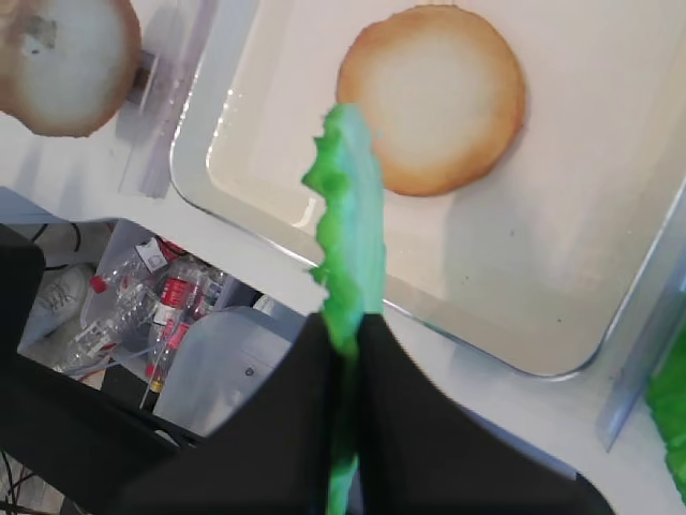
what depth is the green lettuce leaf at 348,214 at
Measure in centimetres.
Approximately 11.5 centimeters
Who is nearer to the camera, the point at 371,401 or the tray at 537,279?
The point at 371,401
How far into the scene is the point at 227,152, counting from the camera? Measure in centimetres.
Approximately 32.5 centimeters
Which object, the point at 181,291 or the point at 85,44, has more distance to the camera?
The point at 181,291
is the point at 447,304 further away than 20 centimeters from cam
Yes
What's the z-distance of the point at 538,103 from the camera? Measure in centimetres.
Approximately 26.9 centimeters
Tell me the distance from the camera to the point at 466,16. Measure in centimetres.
Approximately 26.5 centimeters
